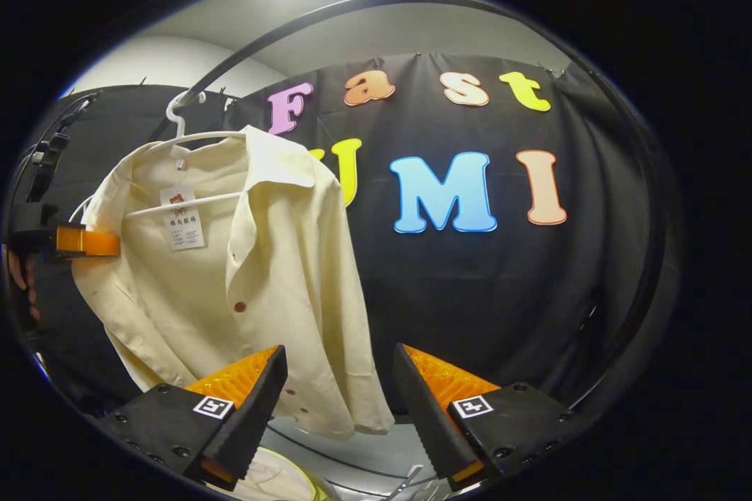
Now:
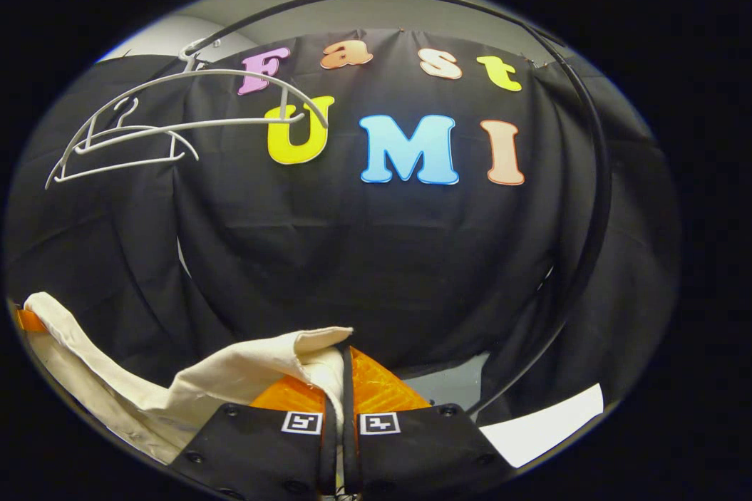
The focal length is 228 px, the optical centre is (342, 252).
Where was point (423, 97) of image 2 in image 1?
[452, 131]
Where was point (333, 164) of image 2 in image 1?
[366, 215]
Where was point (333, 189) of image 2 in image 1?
[366, 243]
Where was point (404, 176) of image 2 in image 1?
[439, 225]
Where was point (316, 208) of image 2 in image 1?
hidden
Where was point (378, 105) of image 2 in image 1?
[407, 145]
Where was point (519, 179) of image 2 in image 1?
[562, 216]
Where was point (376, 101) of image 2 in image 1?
[405, 141]
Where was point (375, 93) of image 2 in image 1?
[402, 131]
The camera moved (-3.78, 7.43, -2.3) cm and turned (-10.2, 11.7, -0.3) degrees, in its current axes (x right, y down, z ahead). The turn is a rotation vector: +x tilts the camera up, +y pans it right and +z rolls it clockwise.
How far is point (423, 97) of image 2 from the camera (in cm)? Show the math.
Match in image 1: (452, 131)
Lens distortion: too large to triangulate
Estimated depth: about 61.2 cm
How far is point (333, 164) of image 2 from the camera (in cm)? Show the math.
Match in image 1: (366, 215)
Lens distortion: too large to triangulate
Estimated depth: about 74.4 cm
